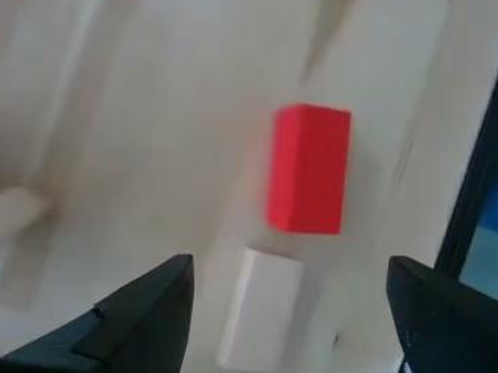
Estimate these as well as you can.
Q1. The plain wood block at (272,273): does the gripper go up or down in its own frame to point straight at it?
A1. Down.

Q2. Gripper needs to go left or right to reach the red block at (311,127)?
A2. Right.

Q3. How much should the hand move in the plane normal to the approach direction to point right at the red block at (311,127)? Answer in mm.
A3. 13 millimetres to the right, then 21 millimetres up.

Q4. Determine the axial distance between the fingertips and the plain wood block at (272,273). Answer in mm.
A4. 98 millimetres.

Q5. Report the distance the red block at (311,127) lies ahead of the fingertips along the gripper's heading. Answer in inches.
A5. 4.0 inches.

